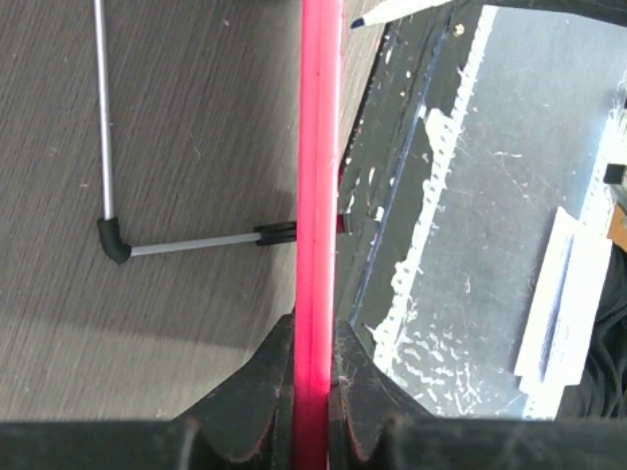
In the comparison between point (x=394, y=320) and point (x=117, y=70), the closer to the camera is point (x=117, y=70).
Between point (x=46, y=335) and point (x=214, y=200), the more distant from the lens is point (x=214, y=200).
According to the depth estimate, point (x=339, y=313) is 45.4cm from the camera.
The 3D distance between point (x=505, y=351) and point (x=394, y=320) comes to 24.0cm.
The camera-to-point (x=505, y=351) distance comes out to 67.8cm.
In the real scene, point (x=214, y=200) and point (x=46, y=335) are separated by 12.2cm, point to point.
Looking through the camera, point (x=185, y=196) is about 34.3cm away.
